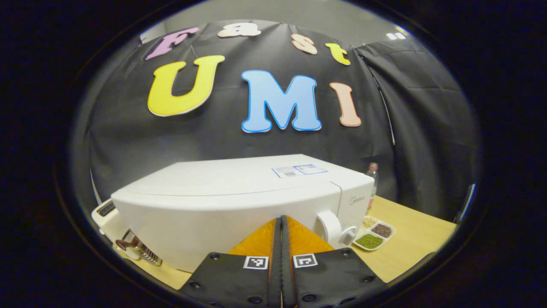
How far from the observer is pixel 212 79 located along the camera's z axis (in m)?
0.429

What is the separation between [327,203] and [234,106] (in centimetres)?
48.6

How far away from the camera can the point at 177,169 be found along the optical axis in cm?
26.0

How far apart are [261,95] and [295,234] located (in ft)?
1.804

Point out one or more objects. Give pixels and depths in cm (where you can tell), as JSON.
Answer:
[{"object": "white microwave", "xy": [239, 200], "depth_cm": 13.2}, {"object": "small metal utensil", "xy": [139, 250]}]

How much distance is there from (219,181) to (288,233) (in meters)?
0.134

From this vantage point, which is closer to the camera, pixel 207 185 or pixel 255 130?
pixel 207 185

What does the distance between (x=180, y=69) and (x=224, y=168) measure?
1.869ft

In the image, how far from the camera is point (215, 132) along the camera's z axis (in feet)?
1.531

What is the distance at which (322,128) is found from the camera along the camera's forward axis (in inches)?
23.77

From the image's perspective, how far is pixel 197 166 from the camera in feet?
0.931

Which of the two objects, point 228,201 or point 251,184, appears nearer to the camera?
point 228,201

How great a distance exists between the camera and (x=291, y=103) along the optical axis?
553 millimetres

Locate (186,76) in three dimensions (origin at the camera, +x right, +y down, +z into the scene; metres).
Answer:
(-0.366, -0.379, 0.389)

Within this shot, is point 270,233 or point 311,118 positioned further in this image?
point 311,118

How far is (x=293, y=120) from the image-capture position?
56.1 cm

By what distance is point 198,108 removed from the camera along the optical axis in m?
0.427

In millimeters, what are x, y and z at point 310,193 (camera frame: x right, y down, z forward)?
(40, 47, 146)
